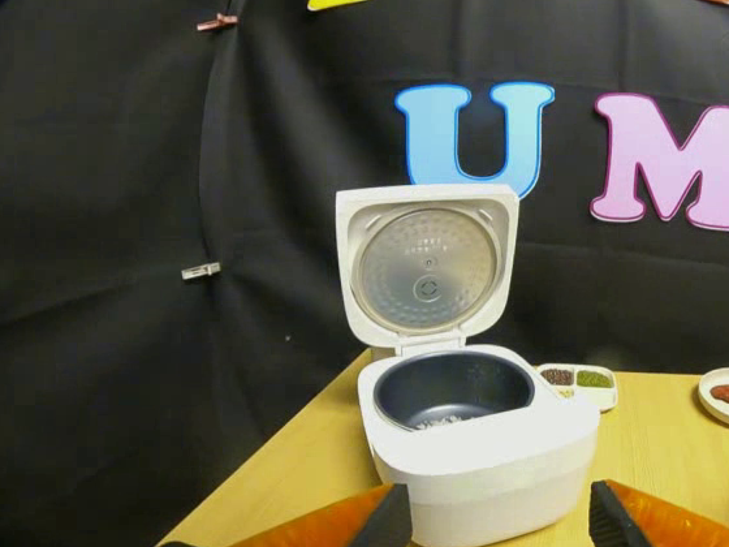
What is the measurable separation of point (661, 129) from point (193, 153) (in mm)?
1065

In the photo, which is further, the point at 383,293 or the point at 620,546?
the point at 383,293

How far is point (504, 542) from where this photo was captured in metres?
0.365

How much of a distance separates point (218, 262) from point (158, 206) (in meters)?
0.233

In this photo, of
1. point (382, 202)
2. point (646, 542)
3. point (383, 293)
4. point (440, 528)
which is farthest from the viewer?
point (383, 293)

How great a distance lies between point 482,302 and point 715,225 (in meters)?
0.551

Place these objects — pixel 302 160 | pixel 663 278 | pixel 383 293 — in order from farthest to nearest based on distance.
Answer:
pixel 302 160
pixel 663 278
pixel 383 293

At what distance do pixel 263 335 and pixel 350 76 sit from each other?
2.460ft

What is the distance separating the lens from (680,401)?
557mm

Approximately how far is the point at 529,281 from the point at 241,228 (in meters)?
0.708

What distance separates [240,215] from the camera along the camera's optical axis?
1024 mm

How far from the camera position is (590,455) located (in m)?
0.333

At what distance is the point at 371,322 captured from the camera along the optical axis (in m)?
0.582

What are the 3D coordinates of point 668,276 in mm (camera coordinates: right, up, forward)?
(608, 1, 680)

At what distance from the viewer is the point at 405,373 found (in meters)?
0.569

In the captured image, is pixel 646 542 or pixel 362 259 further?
pixel 362 259

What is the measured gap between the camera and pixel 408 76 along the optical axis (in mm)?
815

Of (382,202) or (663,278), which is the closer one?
(382,202)

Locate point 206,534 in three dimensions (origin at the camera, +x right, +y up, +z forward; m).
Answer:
(-0.244, -0.366, 0.420)

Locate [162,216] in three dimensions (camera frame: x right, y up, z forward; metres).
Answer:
(-0.496, 0.154, 0.910)

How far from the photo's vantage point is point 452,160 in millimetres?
828

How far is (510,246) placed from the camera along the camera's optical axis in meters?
0.549

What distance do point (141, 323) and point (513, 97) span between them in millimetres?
973
